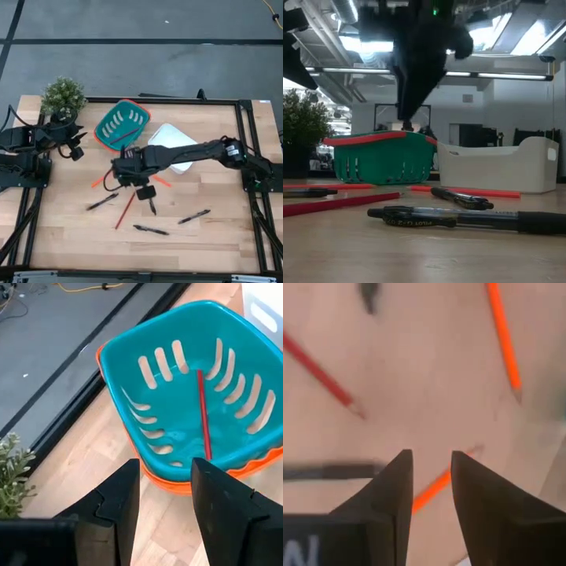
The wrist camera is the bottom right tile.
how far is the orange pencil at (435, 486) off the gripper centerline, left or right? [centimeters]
1.1 centimeters right

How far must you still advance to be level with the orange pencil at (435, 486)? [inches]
3.3 inches

